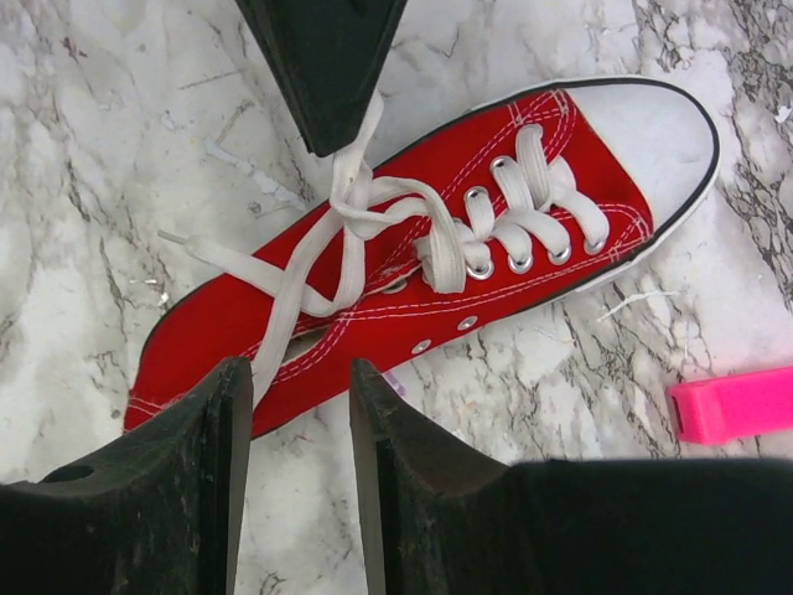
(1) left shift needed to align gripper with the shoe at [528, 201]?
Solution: No
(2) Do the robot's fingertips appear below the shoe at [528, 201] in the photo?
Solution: Yes
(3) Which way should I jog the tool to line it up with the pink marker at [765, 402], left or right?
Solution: Right
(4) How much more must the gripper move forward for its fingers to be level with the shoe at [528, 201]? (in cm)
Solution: 7.4 cm
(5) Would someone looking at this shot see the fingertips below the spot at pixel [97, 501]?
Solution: No
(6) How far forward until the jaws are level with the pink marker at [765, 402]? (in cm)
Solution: 3.1 cm
